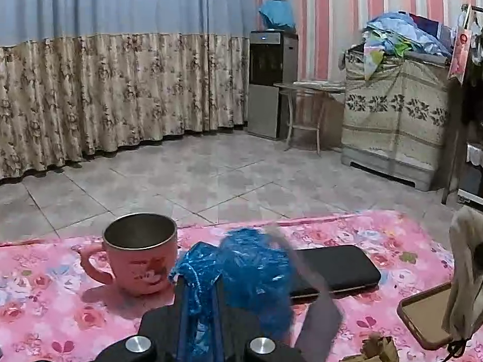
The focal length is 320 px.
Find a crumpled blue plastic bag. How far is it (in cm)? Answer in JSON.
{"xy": [244, 281], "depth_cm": 12.9}
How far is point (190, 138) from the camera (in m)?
2.846
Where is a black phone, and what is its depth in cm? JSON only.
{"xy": [336, 273], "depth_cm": 33.9}
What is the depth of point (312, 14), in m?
2.376
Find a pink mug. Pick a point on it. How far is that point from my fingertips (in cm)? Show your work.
Where the fingertips would meet: at (198, 289), depth ≈ 13.1 cm
Pink mug: at (141, 260), depth ≈ 30.1 cm
Ahead = object depth − fingertip depth = 30.1 − 13.1 = 17.0 cm
Right of the fingertips ≈ -5.6 cm
Down from the fingertips ≈ 1.7 cm
Distance = √(ahead² + right² + down²) = √(17.0² + (-5.6)² + 1.7²) = 18.0 cm
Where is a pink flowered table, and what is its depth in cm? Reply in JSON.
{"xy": [46, 317], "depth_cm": 29.9}
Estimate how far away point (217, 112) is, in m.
2.910
